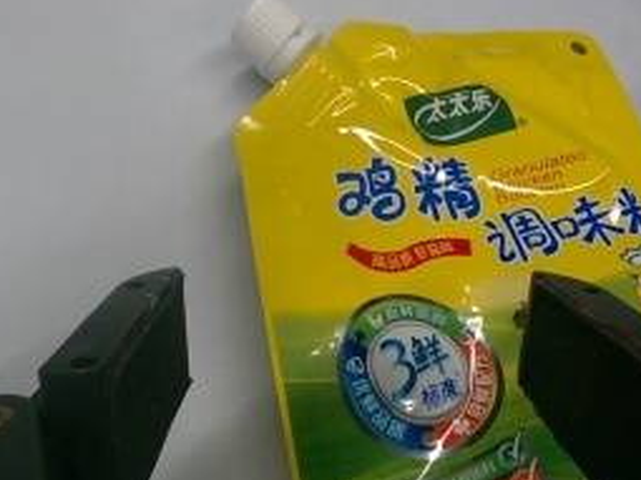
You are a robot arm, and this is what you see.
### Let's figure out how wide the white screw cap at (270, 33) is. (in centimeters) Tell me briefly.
To grasp the white screw cap at (270, 33), the gripper must open about 2.2 cm.

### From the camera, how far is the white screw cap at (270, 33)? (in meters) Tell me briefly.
The range from the camera to the white screw cap at (270, 33) is 0.164 m.

